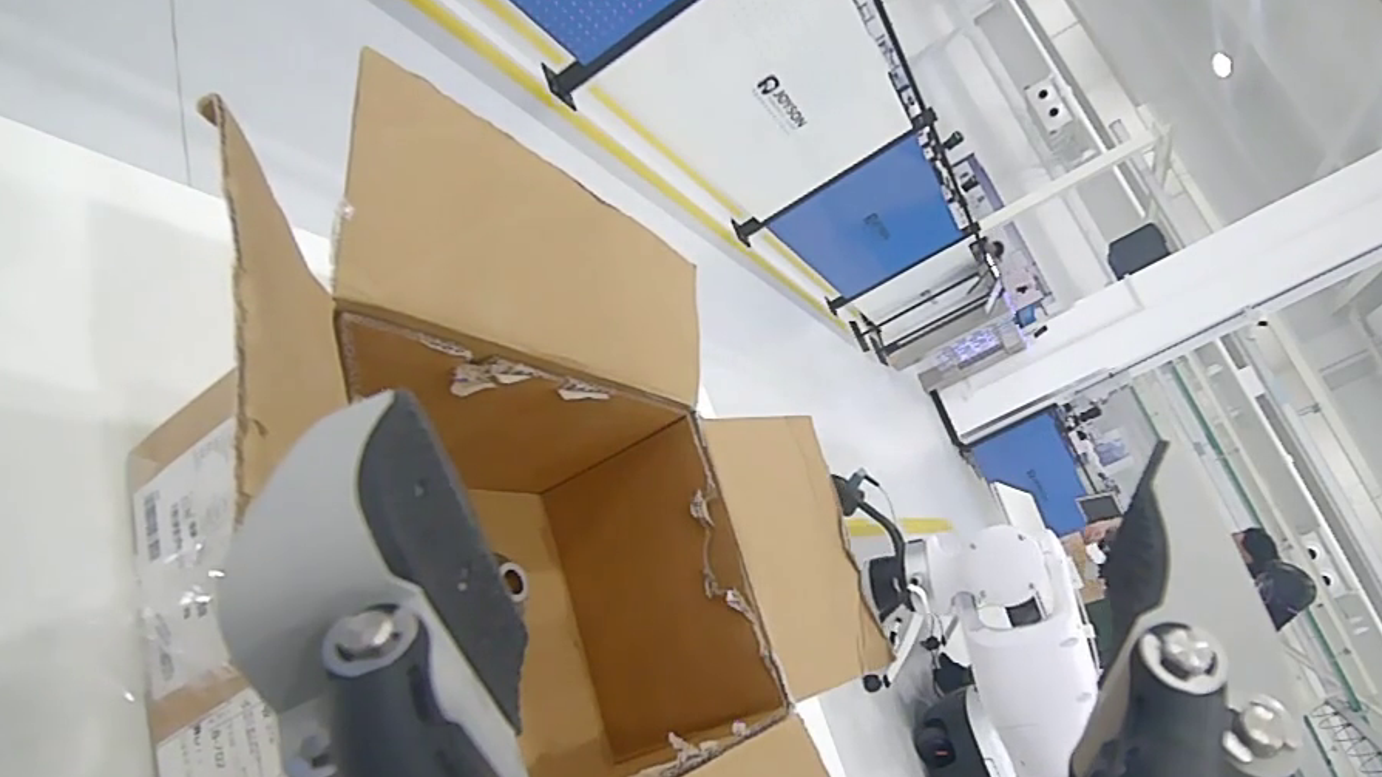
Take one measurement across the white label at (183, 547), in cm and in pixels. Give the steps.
True span: about 10.4 cm
Endpoints: (183, 454), (183, 686)
Span in the image = 686 - 454 = 232 px
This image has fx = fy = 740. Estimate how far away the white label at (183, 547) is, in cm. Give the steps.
Depth = focal length * true span / span in the image = 740 * 10.4 / 232 = 33.2 cm
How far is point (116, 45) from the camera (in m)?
1.103
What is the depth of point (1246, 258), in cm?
574.9
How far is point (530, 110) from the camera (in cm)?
234.2
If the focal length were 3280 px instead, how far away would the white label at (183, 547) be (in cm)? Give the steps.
Depth = focal length * true span / span in the image = 3280 * 10.4 / 232 = 147.0 cm
